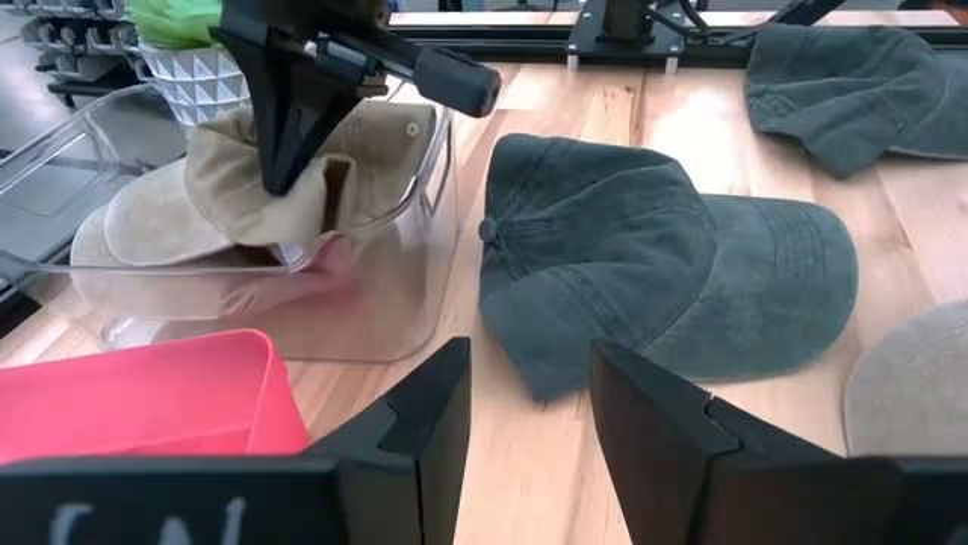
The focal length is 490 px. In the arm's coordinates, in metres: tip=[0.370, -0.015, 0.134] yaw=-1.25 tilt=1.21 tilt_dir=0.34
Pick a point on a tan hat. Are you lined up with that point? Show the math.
Tan hat: at (229, 188)
Where the gripper would land if it went straight down: below the image
Offset right in the image ≈ -0.152 m
Offset up in the image ≈ 0.158 m
Image right, in the arm's axes = (cos(yaw), sin(yaw)) = (cos(-1.25), sin(-1.25)) = (0.315, -0.949)
Image up, in the arm's axes = (-sin(yaw), cos(yaw)) = (0.949, 0.315)
Move = offset right * image right + offset up * image up = -0.152 * (0.315, -0.949) + 0.158 * (0.949, 0.315) = (0.102, 0.194) m
Target = tip + move = (0.370, -0.015) + (0.102, 0.194) = (0.472, 0.179) m
Length of the move = sqrt(0.102^2 + 0.194^2) = 0.219 m
Lined up (within 0.02 m)? 0.219 >= 0.02, so no
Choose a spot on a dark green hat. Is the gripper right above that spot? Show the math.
Dark green hat: at (666, 273)
Where the gripper would land if it went straight down: below the image
Offset right in the image ≈ 0.079 m
Offset up in the image ≈ 0.129 m
Image right, in the arm's axes = (cos(yaw), sin(yaw)) = (cos(-1.25), sin(-1.25)) = (0.315, -0.949)
Image up, in the arm's axes = (-sin(yaw), cos(yaw)) = (0.949, 0.315)
Move = offset right * image right + offset up * image up = 0.079 * (0.315, -0.949) + 0.129 * (0.949, 0.315) = (0.147, -0.034) m
Target = tip + move = (0.370, -0.015) + (0.147, -0.034) = (0.517, -0.049) m
Length of the move = sqrt(0.147^2 + (-0.034)^2) = 0.151 m
Lined up (within 0.02 m)? 0.151 >= 0.02, so no
